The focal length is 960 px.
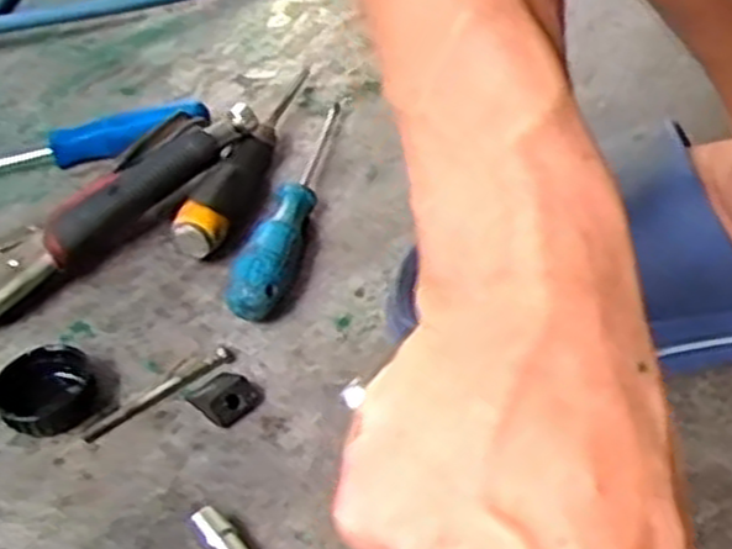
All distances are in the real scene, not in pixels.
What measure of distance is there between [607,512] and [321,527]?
0.186 metres

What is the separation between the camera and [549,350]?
244mm

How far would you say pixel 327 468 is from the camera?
1.374 feet

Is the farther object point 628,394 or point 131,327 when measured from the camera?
point 131,327

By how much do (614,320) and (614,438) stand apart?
3.1cm

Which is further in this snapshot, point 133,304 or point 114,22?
point 114,22

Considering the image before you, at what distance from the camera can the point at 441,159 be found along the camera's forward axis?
0.876 feet

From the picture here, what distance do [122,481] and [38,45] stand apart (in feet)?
1.460

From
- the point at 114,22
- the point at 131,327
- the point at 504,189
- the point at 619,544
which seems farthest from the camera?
the point at 114,22

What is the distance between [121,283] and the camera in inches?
20.68

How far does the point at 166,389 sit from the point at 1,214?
0.203m

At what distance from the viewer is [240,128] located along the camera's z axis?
22.40 inches

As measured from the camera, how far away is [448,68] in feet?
0.880

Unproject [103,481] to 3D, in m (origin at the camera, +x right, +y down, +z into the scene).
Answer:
(-0.115, 0.091, 0.425)

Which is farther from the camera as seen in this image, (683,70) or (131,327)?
(683,70)

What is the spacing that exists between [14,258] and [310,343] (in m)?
0.170

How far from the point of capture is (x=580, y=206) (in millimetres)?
253

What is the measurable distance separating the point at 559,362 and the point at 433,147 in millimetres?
71

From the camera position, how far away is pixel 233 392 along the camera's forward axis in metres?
0.441

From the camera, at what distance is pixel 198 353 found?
47.7cm

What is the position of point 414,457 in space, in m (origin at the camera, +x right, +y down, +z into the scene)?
(0.013, 0.047, 0.250)

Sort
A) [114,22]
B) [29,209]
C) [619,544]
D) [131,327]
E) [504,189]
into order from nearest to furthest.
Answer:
[619,544], [504,189], [131,327], [29,209], [114,22]

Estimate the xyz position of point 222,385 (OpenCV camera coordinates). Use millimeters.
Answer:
(-67, 52, 450)
